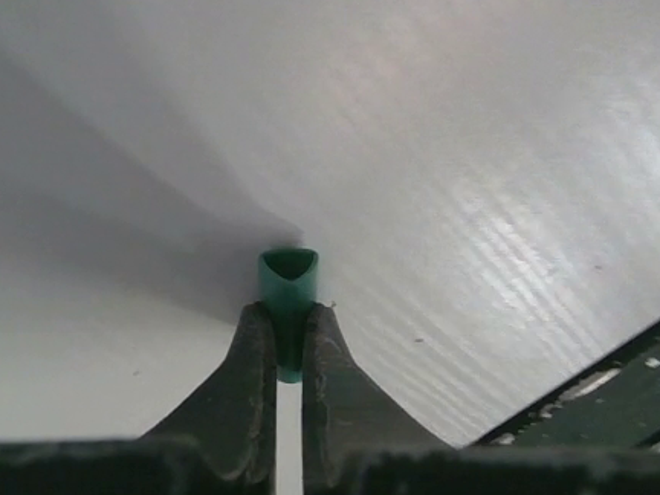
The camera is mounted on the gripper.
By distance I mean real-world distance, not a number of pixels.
How far is pixel [538, 358] located from pixel [593, 365]? A rough figure will do.
Answer: 20 mm.
How far is pixel [624, 407] located from pixel [122, 43]?
1: 107 mm
2: 171 mm
Answer: 2
How far is pixel [437, 142] located from pixel [573, 295]?
1: 31 mm
2: 16 mm
3: 62 mm
4: 8 mm
Answer: 3
